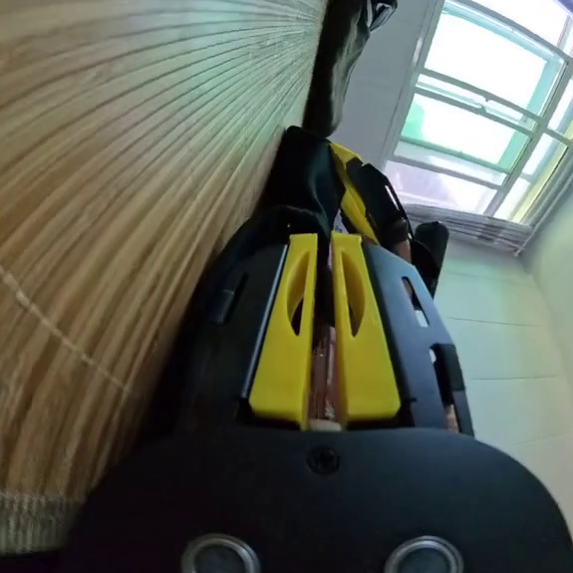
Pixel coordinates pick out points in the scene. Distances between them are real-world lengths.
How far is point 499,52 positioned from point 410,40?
90.8 centimetres

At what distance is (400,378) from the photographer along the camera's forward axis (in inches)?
2.71

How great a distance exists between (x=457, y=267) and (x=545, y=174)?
1.574 m

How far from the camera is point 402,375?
0.227 feet

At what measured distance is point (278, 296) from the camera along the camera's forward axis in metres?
0.093

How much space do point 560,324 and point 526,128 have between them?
2.168m

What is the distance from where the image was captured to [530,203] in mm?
2459

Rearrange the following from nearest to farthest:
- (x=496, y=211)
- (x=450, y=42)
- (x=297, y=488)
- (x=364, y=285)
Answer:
(x=297, y=488) < (x=364, y=285) < (x=450, y=42) < (x=496, y=211)

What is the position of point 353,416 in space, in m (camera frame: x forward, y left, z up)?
(0.065, -0.015, -0.032)

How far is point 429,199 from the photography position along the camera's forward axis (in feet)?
9.313

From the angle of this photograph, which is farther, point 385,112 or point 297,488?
point 385,112

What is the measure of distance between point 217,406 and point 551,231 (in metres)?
3.963

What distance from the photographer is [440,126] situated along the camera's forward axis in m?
2.146

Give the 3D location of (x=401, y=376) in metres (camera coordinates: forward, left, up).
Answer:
(0.069, -0.029, -0.024)

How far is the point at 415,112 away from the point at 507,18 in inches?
50.06

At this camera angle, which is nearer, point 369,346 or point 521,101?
point 369,346

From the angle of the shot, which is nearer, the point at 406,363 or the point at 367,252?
the point at 406,363

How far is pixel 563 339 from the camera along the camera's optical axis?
6.756ft

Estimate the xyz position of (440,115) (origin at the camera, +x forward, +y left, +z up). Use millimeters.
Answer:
(2051, -1436, 1585)

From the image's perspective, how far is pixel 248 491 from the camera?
48 millimetres

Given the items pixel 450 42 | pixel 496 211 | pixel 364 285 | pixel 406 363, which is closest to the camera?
pixel 406 363

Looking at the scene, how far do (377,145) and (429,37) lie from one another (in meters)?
1.136

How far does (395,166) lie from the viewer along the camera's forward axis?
2622mm
